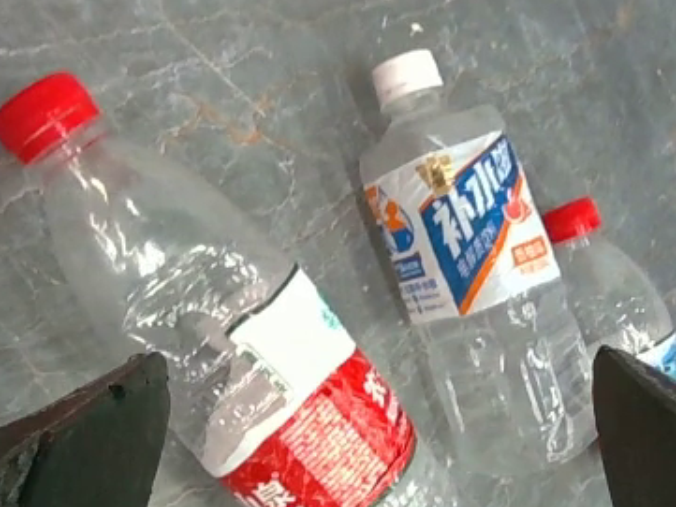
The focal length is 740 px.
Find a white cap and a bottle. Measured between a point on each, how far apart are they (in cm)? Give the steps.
White cap: pixel (407, 73), depth: about 33.2 cm
Bottle: pixel (444, 184), depth: about 31.2 cm
Gap in the image plane: about 5.5 cm
Depth gap = 33.2 - 31.2 = 2.0 cm
Total distance = sqrt(gap in the image plane^2 + depth gap^2) = sqrt(5.5^2 + 2.0^2) = 5.9 cm
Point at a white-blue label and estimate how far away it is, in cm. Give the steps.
Location: (465, 240)
Edges: (432, 154), (489, 305)
Apparent span = sqrt((489 - 432)^2 + (305 - 154)^2) = 161 px
Physical span: about 6.9 cm
Distance = focal length * physical span / apparent span = 740 * 6.9 / 161 = 31.7 cm
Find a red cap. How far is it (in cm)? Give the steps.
Location: (53, 105)
Edges: (2, 142), (83, 88)
Apparent span = sqrt((83 - 2)^2 + (142 - 88)^2) = 97 px
Physical span: about 3.0 cm
Distance = focal length * physical span / apparent span = 740 * 3.0 / 97 = 22.9 cm
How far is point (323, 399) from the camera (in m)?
0.26
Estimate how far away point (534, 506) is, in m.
0.40
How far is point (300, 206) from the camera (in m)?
0.33
